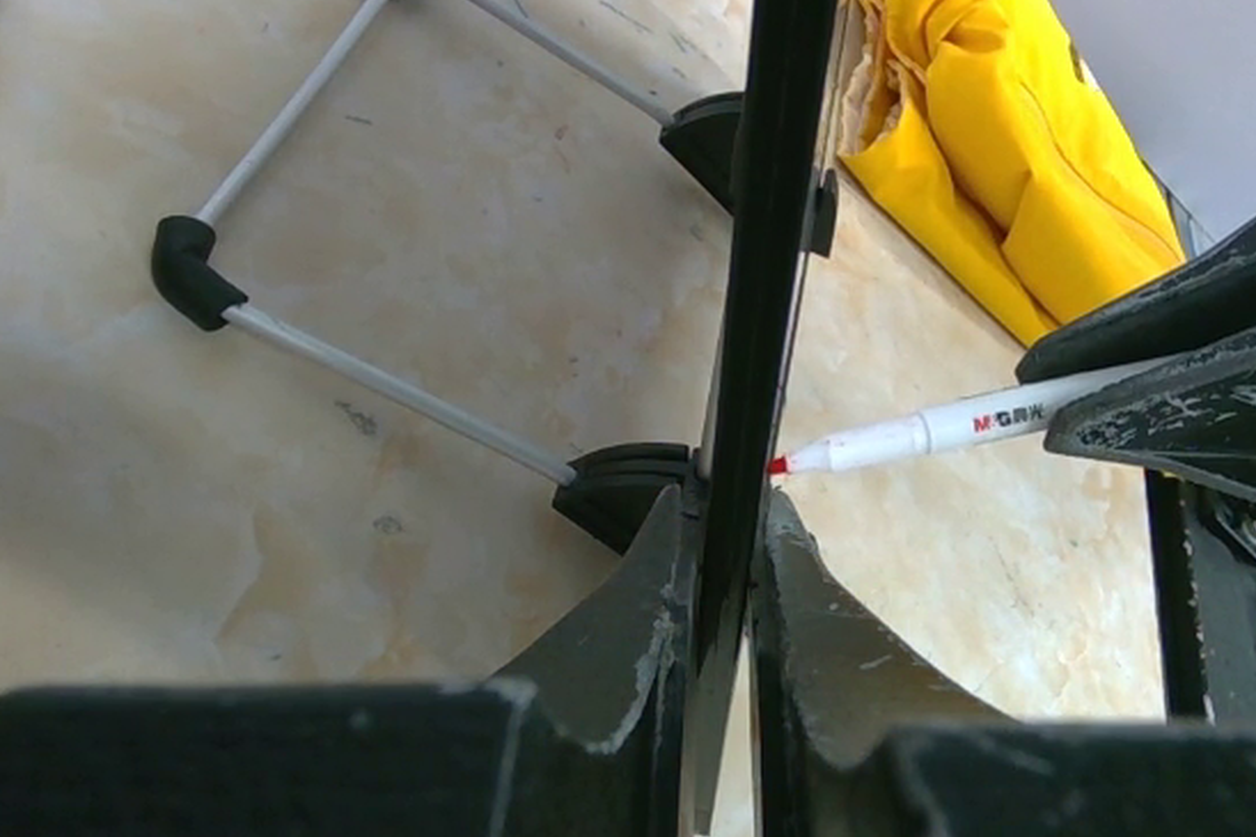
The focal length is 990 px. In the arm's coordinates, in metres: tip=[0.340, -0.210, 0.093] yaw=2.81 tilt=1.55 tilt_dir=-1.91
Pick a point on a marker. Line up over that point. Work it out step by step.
Marker: pixel (1009, 413)
Where the gripper would land: (481, 693)
Gap right in the picture ≈ 0.065 m
Gap up in the picture ≈ 0.044 m
Picture right, in the arm's axes = (cos(yaw), sin(yaw)) = (cos(2.81), sin(2.81)) = (-0.946, 0.326)
Picture up, in the arm's axes = (-sin(yaw), cos(yaw)) = (-0.326, -0.946)
Move = gap right · picture right + gap up · picture up = 0.065 · (-0.946, 0.326) + 0.044 · (-0.326, -0.946) = (-0.076, -0.020) m
Target = tip + move = (0.340, -0.210) + (-0.076, -0.020) = (0.264, -0.230) m
Length of the move = √((-0.076)² + (-0.020)²) = 0.079 m
Lined up before moving (within 0.02 m)? 0.079 ≥ 0.02, so no
